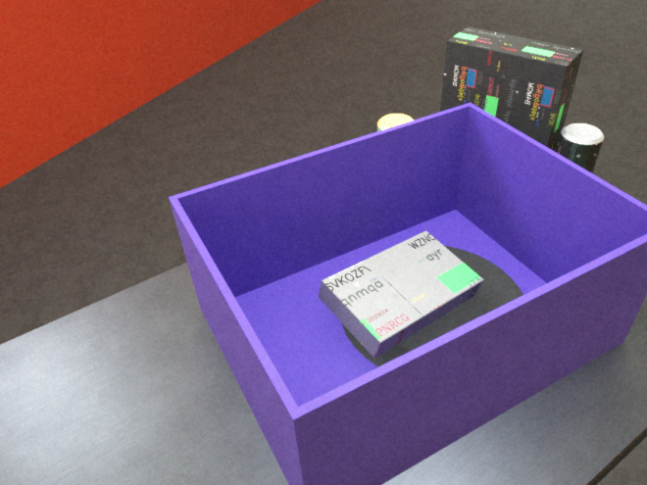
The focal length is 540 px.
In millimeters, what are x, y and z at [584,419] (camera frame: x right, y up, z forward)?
(261, -178, 538)

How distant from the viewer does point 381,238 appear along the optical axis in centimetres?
76.1

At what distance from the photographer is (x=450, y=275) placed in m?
0.641

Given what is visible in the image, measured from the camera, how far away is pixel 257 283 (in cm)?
69.4

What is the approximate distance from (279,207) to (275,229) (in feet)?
0.104

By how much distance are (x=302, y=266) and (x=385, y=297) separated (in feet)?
0.508

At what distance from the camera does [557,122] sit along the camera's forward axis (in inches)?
28.43

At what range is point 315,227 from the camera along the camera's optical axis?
0.688m

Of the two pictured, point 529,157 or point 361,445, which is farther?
point 529,157

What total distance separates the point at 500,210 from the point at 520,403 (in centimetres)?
26.3

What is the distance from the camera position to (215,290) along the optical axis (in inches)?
19.52

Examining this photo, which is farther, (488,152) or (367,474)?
(488,152)

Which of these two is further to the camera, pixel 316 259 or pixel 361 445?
pixel 316 259

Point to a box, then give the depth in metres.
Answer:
(398, 291), 0.608 metres

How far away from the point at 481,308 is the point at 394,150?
0.221 meters

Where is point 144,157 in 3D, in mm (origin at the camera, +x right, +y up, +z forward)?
(-894, 426, 2751)

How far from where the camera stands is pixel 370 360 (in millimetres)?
582

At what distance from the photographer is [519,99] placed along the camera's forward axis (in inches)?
28.11
